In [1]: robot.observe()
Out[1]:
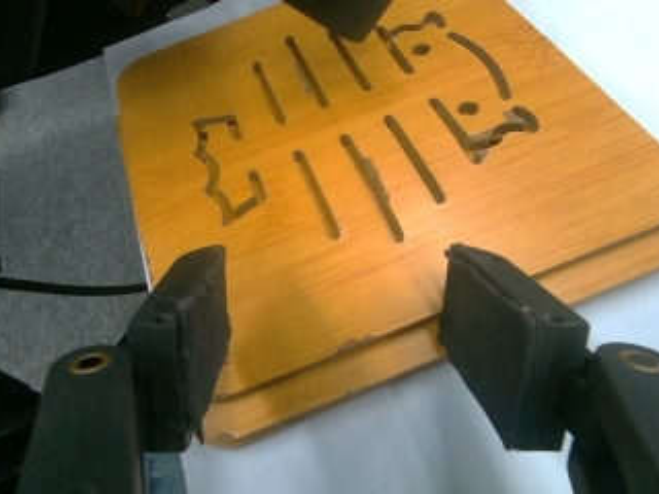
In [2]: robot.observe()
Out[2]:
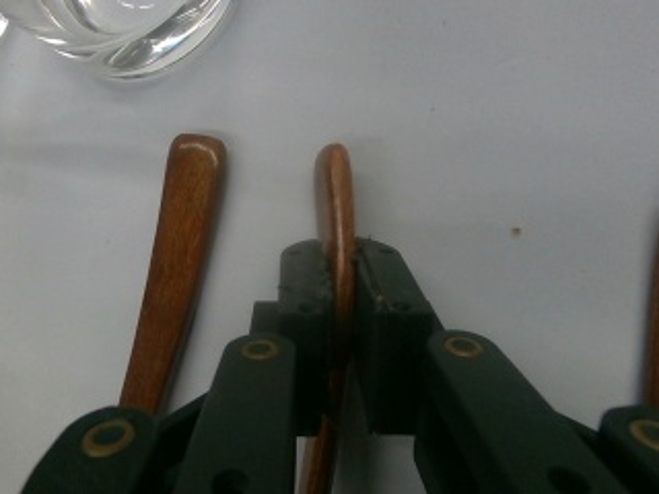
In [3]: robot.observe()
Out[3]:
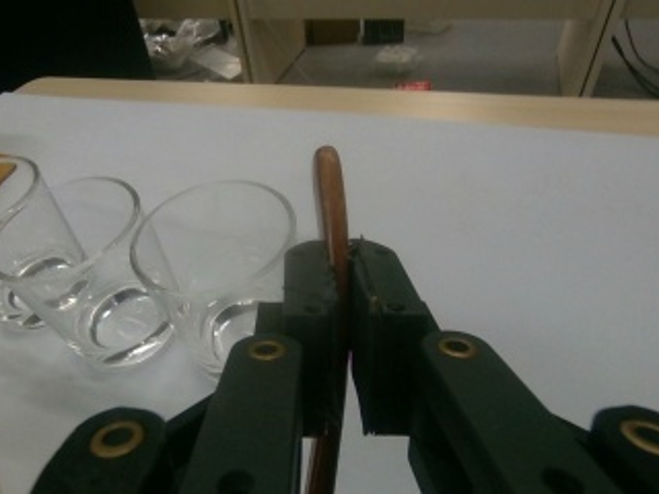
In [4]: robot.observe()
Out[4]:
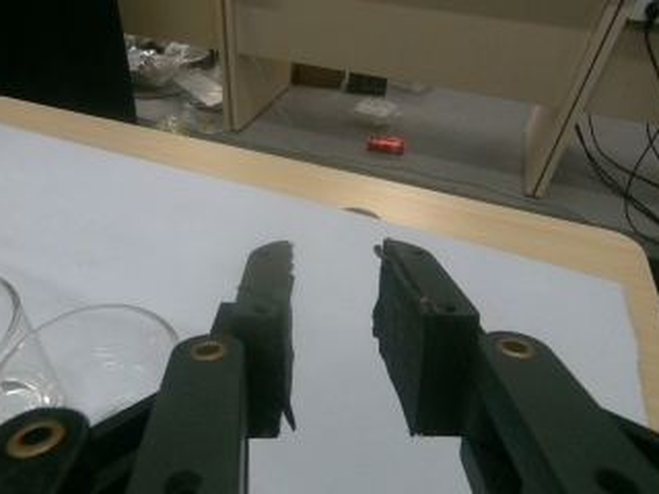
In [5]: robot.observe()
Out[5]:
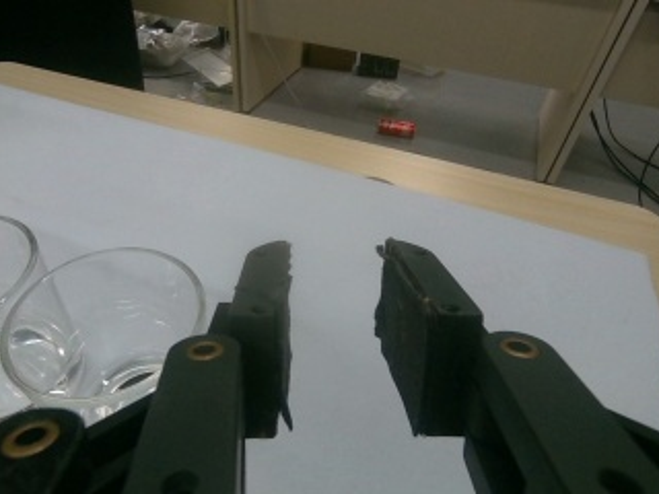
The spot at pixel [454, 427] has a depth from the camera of 0.080 m.
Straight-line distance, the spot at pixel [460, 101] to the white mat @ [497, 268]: 1.974 m.
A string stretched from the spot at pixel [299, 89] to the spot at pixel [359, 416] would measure 2.026 m.
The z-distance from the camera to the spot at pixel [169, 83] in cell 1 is 0.167 m.
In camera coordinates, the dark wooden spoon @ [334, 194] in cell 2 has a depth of 0.093 m.
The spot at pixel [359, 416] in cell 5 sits 0.231 m from the camera.
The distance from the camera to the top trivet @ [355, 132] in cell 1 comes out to 0.142 m.
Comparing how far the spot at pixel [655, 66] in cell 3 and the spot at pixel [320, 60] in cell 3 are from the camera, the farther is the spot at pixel [320, 60] in cell 3.
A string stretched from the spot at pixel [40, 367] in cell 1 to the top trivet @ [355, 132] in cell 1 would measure 0.916 m.
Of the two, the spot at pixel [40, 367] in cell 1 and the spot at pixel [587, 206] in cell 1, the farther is the spot at pixel [40, 367] in cell 1.
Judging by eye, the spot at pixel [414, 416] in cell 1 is 0.109 m from the camera.
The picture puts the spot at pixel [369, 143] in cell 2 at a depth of 0.116 m.
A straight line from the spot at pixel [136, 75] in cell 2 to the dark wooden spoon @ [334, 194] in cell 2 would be 0.076 m long.
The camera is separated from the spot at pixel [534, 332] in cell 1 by 0.067 m.
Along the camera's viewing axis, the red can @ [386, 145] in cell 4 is 1.809 m out.
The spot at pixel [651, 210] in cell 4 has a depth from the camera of 1.642 m.
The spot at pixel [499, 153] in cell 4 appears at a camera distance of 1.909 m.
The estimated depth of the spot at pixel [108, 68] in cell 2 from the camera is 0.121 m.
